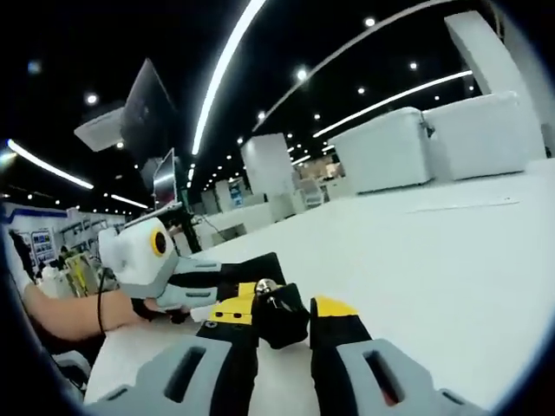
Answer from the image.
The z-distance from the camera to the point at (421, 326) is 0.3 feet.
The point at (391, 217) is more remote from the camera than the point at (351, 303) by 0.7 feet.
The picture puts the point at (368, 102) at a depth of 13.7 feet.
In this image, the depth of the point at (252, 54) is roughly 6.7 feet.
